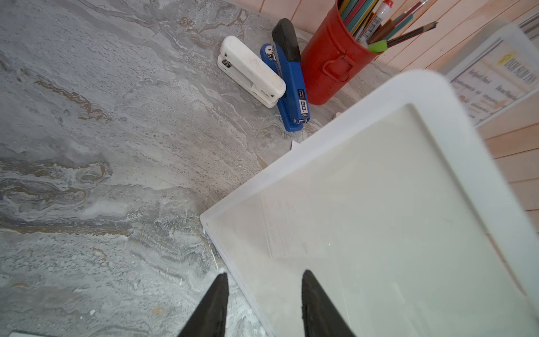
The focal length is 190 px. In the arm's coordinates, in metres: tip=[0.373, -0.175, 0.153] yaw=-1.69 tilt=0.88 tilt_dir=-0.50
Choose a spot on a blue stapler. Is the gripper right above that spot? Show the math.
Blue stapler: at (279, 55)
Going straight down, the gripper lands at: (215, 259)
Offset right in the image ≈ 0.066 m
Offset up in the image ≈ 0.268 m
Image right, in the arm's axes = (cos(yaw), sin(yaw)) = (cos(-1.69), sin(-1.69)) = (-0.119, -0.993)
Image up, in the arm's axes = (-sin(yaw), cos(yaw)) = (0.993, -0.119)
Move = offset right × image right + offset up × image up = 0.066 × (-0.119, -0.993) + 0.268 × (0.993, -0.119) = (0.258, -0.097) m
New position = tip + move = (0.373, -0.175) + (0.258, -0.097) = (0.631, -0.272) m
Distance to move = √(0.258² + (-0.097)²) = 0.276 m
Lined up (within 0.02 m)? 0.276 ≥ 0.02, so no
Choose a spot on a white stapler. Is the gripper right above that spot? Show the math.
White stapler: at (238, 61)
Going straight down, the gripper lands at: (215, 259)
Offset right in the image ≈ 0.004 m
Offset up in the image ≈ 0.234 m
Image right, in the arm's axes = (cos(yaw), sin(yaw)) = (cos(-1.69), sin(-1.69)) = (-0.119, -0.993)
Image up, in the arm's axes = (-sin(yaw), cos(yaw)) = (0.993, -0.119)
Move = offset right × image right + offset up × image up = 0.004 × (-0.119, -0.993) + 0.234 × (0.993, -0.119) = (0.232, -0.032) m
New position = tip + move = (0.373, -0.175) + (0.232, -0.032) = (0.605, -0.207) m
Distance to move = √(0.232² + (-0.032)²) = 0.234 m
Lined up (within 0.02 m)? 0.234 ≥ 0.02, so no
